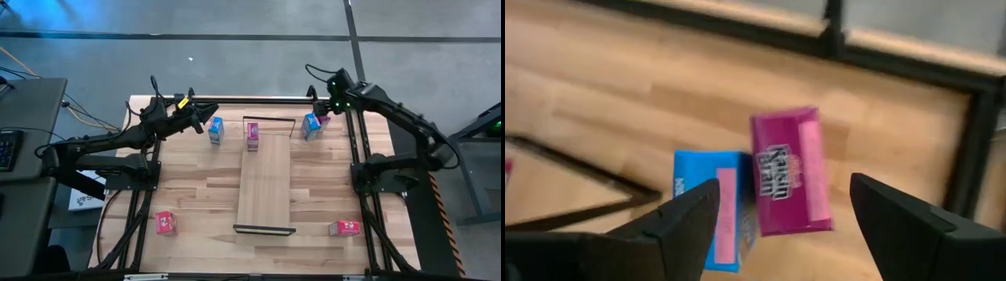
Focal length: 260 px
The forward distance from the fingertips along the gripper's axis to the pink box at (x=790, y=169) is 3 cm.
